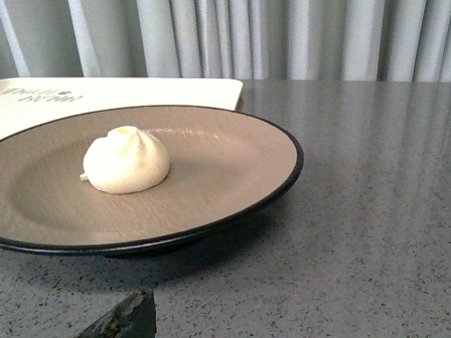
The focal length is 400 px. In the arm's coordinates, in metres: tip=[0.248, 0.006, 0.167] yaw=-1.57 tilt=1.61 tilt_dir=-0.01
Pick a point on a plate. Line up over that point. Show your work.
Plate: pixel (22, 199)
Going straight down, the gripper lands: below the image
Error right in the image ~ -0.173 m
Error up in the image ~ 0.152 m
Image right, in the arm's axes = (cos(yaw), sin(yaw)) = (cos(-1.57), sin(-1.57)) = (0.001, -1.000)
Image up, in the arm's axes = (-sin(yaw), cos(yaw)) = (1.000, 0.001)
Move = error right * image right + error up * image up = -0.173 * (0.001, -1.000) + 0.152 * (1.000, 0.001) = (0.152, 0.173) m
Goal = tip + move = (0.248, 0.006) + (0.152, 0.173) = (0.400, 0.179) m
Length of the move = sqrt(0.152**2 + 0.173**2) = 0.230 m
Lined up already (within 0.02 m)? 0.230 >= 0.02, so no
